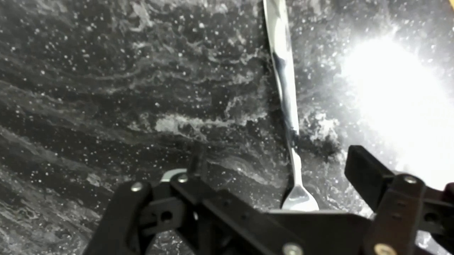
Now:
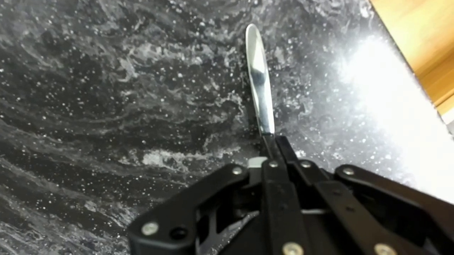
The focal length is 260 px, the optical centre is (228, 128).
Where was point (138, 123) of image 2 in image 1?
[151, 82]
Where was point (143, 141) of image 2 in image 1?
[156, 104]
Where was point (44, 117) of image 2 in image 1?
[42, 72]
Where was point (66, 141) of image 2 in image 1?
[67, 102]
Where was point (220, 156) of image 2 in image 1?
[243, 124]
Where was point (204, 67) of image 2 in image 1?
[229, 17]
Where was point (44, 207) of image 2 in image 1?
[39, 180]
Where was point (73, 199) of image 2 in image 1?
[74, 171]
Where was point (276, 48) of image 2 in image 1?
out of view
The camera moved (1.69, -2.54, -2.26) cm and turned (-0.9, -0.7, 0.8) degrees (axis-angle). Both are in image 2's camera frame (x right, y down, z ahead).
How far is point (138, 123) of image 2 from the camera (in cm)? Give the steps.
In image 1: (151, 82)
Lens distortion: small
Corrected for the turn = (151, 82) rotated by (0.9, 0.7, -0.8) degrees = (154, 79)
Parallax in y = 79 - 123 = -44 px
Pixels from centre = 79 - 128 = -49 px
Depth = (focal length × move down - pixels from centre × move ahead) / parallax = (260 × (-2.54) - (-49) × (-2.26)) / (-44) = (-660.4 - 110.74) / (-44) = -771.14 / (-44) = 17.5 cm
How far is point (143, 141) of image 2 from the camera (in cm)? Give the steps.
In image 1: (156, 104)
Lens distortion: small
Corrected for the turn = (156, 104) rotated by (0.9, 0.7, -0.8) degrees = (159, 101)
Parallax in y = 101 - 141 = -40 px
Pixels from centre = 101 - 128 = -27 px
Depth = (focal length × move down - pixels from centre × move ahead) / parallax = (260 × (-2.54) - (-27) × (-2.26)) / (-40) = (-660.4 - 61.02) / (-40) = -721.42 / (-40) = 18.0 cm
